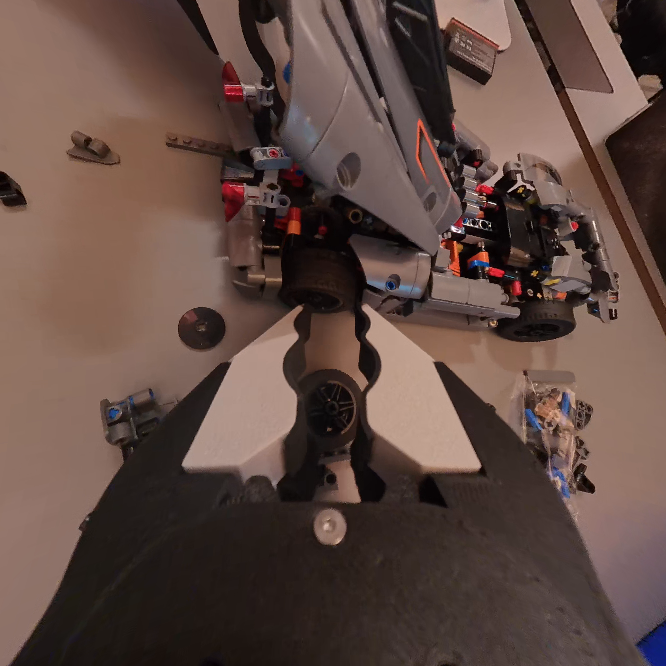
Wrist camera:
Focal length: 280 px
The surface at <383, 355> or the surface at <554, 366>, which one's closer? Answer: Should be the surface at <383, 355>.
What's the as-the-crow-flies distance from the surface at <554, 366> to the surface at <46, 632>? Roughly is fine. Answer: Straight line: 11 inches.
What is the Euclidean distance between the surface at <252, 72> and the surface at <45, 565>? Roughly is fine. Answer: Roughly 10 inches.
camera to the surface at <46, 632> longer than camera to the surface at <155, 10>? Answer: no
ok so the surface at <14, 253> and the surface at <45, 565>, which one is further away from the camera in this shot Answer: The surface at <14, 253> is the more distant one.
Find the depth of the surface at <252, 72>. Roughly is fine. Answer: Estimated at 6 inches.
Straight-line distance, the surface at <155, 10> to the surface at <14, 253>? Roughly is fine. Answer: roughly 8 inches
